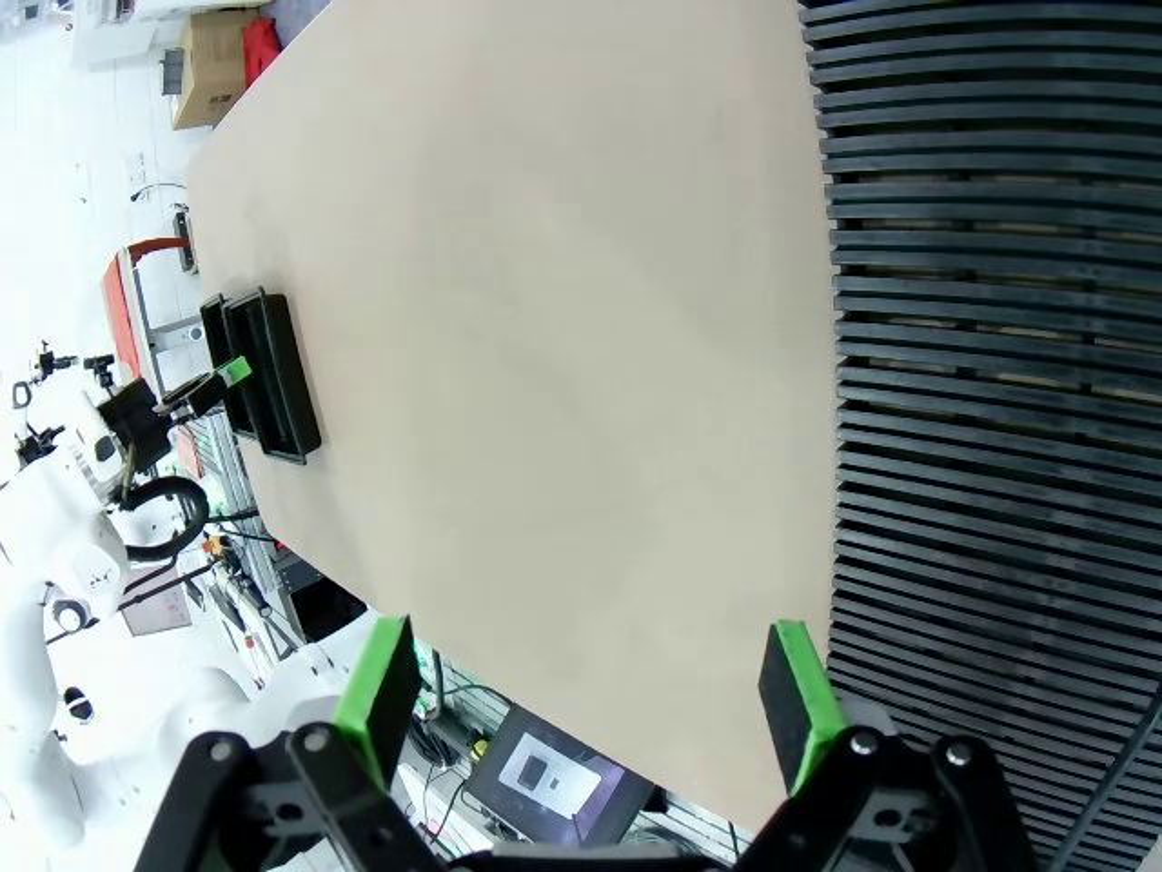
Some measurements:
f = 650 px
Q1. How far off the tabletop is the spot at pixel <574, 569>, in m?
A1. 0.000m.

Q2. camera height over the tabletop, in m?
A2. 0.236m.

